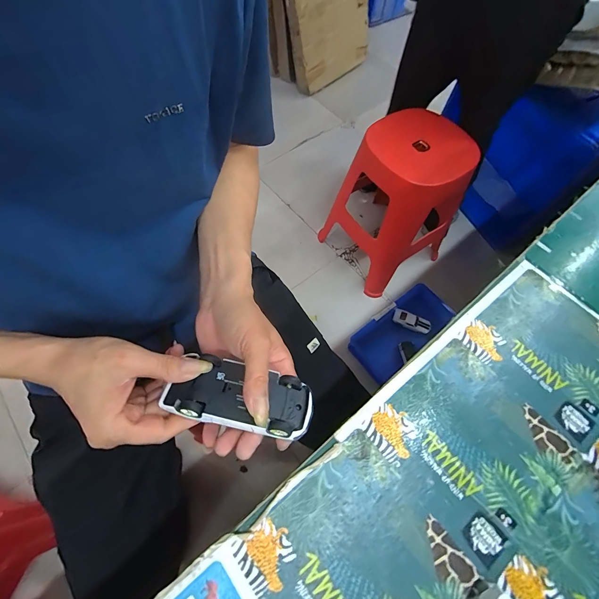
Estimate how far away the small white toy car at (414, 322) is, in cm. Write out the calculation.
Edge pixels: (393, 314), (430, 330)
Real size ≈ 14.7 cm
Size in pixels = √((430 - 393)² + (330 - 314)²) = 40 px
Focal length ≈ 310 px
Depth = focal length × real size / size in pixels = 310 × 14.7 / 40 = 113.9 cm
